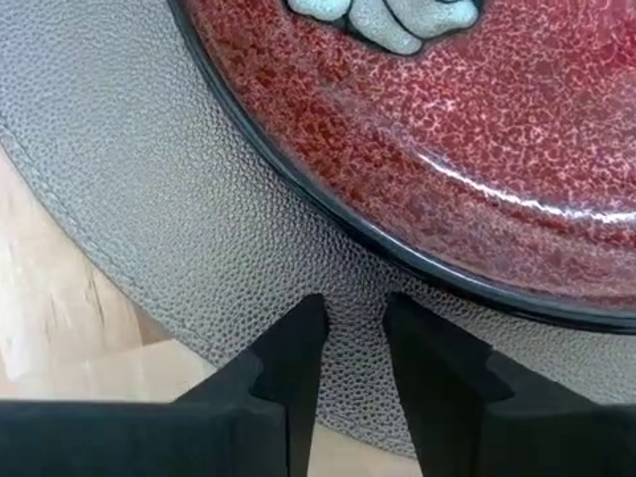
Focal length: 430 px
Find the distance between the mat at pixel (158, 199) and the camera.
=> ~10.7 centimetres
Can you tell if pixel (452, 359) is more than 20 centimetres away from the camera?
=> Nope
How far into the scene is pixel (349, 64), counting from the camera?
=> ~10.9 centimetres
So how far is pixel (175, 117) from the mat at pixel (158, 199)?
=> ~2.1 centimetres
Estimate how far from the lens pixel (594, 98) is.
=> ~11.1 centimetres
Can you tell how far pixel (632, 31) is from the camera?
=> ~11.3 centimetres
